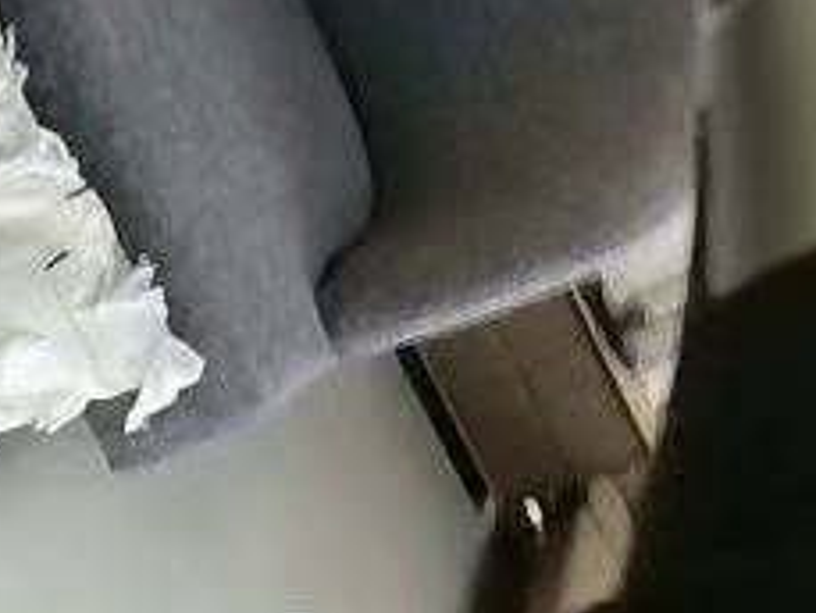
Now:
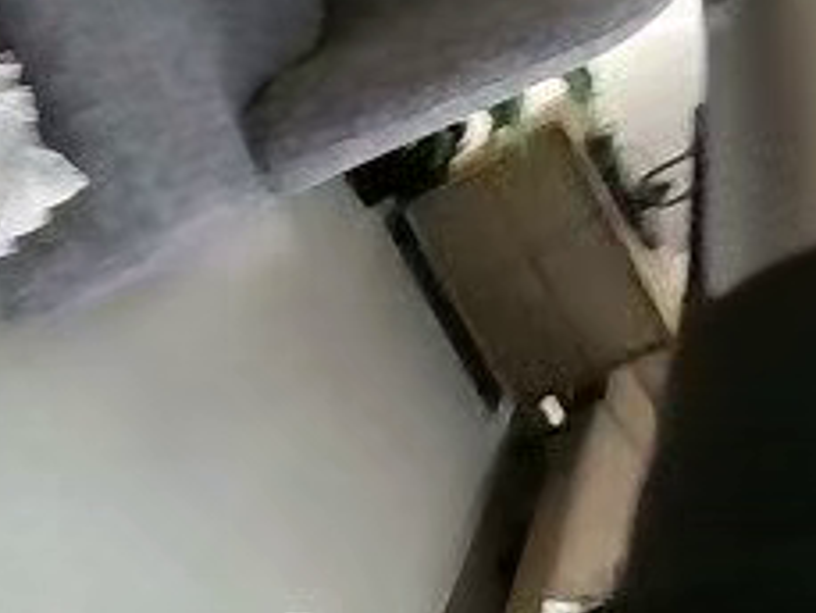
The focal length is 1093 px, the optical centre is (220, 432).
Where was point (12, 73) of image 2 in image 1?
[149, 274]
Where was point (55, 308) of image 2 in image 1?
[160, 460]
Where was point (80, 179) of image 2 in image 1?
[201, 363]
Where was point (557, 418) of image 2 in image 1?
[537, 519]
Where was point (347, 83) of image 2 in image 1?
[411, 273]
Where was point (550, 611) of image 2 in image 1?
out of view
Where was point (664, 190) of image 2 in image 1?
[645, 320]
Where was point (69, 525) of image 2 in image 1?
out of view
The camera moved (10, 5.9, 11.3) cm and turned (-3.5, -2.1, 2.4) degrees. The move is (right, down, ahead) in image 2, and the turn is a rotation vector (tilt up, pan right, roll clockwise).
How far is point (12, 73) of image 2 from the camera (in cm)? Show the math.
In image 1: (149, 274)
Lens distortion: small
Without the rotation = (149, 274) rotated by (3.5, 2.1, -2.4) degrees = (181, 208)
Shift in x = 181 - 12 = 169 px
Pixels from centre = 181 - 220 = -39 px
Depth = (focal length × move right - pixels from centre × move ahead) / shift = (1093 × 10 - (-39) × 11.3) / 169 = (10930 - (-440.7)) / 169 = 11370.7 / 169 = 67.3 cm
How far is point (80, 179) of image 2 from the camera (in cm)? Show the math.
In image 1: (201, 363)
Lens distortion: small
Without the rotation = (201, 363) rotated by (3.5, 2.1, -2.4) degrees = (237, 296)
Shift in x = 237 - 80 = 157 px
Pixels from centre = 237 - 220 = 17 px
Depth = (focal length × move right - pixels from centre × move ahead) / shift = (1093 × 10 - 17 × 11.3) / 157 = (10930 - 192.1) / 157 = 10737.9 / 157 = 68.4 cm
